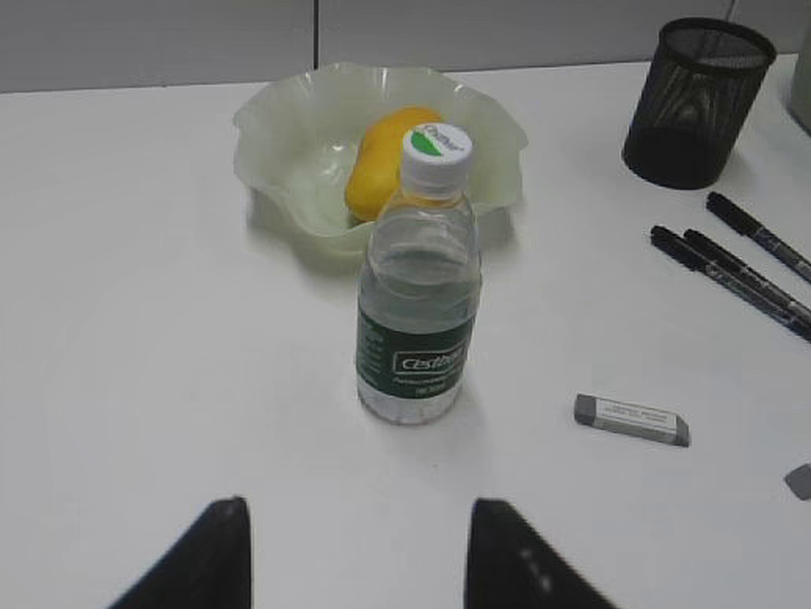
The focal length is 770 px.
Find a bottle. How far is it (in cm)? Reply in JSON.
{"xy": [419, 291], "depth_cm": 36.8}
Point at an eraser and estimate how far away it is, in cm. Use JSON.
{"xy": [645, 423], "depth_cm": 43.4}
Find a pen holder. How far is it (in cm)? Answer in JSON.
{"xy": [708, 69], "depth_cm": 53.7}
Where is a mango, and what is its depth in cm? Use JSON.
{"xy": [374, 181], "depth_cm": 52.7}
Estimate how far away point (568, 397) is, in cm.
45.6
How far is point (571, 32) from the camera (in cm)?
71.6
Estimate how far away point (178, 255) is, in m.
0.533
